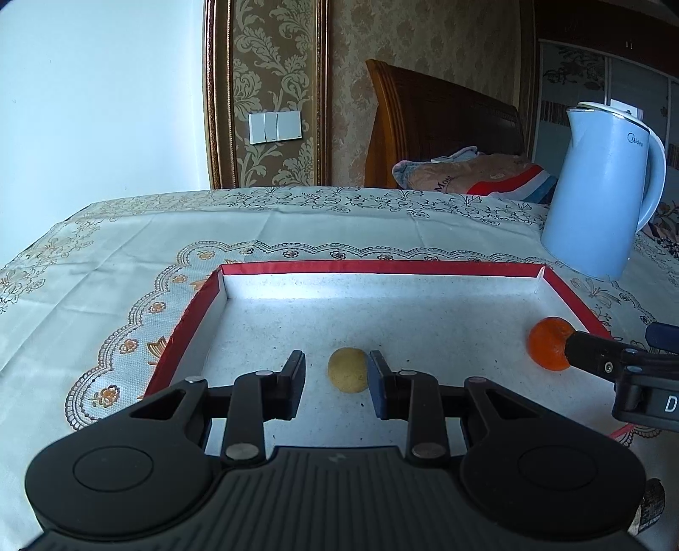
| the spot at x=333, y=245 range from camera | 37.6 centimetres |
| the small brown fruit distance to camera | 18.8 centimetres |
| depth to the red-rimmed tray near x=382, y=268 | 27.1 centimetres |
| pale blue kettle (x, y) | x=602, y=199 |
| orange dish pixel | not in the image |
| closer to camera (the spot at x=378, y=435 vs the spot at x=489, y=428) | the spot at x=489, y=428 |
